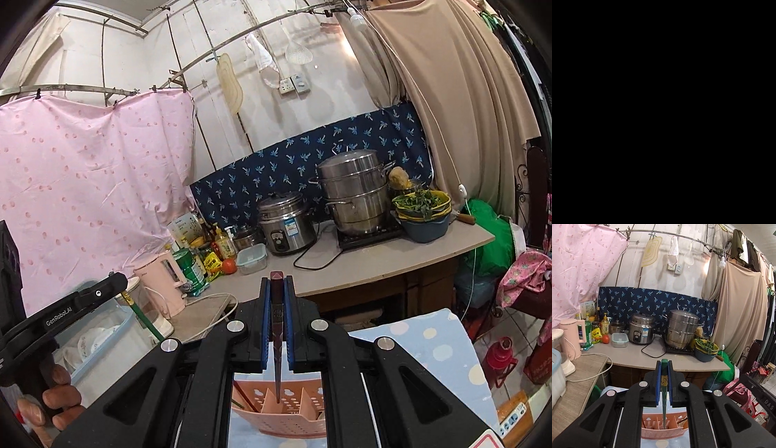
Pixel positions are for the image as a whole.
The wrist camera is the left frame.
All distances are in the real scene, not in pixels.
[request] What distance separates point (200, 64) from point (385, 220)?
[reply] About 149.2 cm.
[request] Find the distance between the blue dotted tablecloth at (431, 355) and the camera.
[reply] About 30.8 cm.
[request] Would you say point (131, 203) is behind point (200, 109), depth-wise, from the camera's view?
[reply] No.
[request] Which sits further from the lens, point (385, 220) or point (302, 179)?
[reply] Point (302, 179).
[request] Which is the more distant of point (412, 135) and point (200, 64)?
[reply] Point (200, 64).
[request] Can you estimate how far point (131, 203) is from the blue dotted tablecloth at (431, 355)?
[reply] About 123.0 cm.
